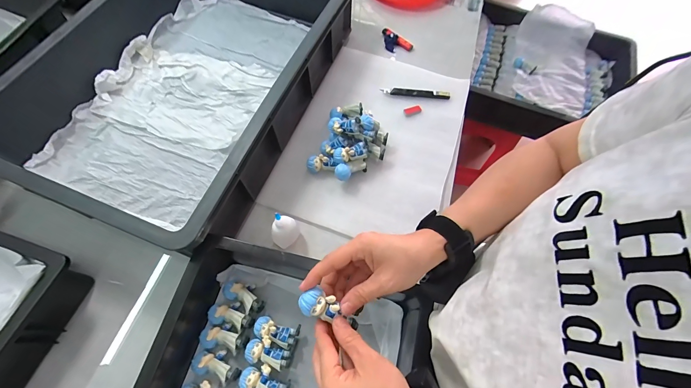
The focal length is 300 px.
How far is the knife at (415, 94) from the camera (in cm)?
62.6
